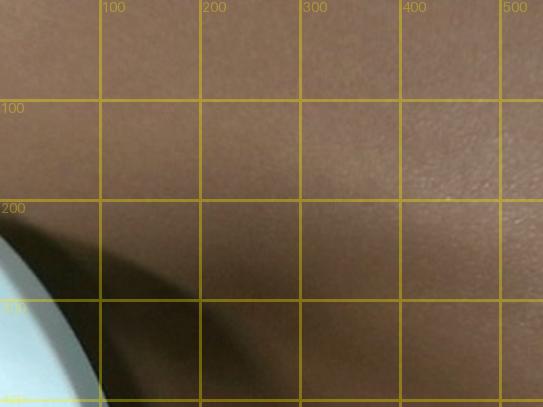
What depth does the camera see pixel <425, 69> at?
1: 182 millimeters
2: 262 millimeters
1
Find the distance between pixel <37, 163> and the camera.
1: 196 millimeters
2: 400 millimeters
1
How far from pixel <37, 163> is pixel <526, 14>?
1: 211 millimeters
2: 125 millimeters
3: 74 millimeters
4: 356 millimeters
2
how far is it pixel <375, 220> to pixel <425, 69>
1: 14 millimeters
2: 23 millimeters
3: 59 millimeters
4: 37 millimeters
4
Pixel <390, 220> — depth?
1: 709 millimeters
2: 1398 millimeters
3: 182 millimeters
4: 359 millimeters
3
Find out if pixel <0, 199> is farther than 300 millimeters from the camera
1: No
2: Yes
1
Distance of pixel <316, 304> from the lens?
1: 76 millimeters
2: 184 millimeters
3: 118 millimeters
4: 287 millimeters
2
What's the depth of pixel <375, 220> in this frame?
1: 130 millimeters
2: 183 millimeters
2
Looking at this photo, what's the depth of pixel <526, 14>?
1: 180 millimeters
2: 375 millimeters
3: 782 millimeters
1
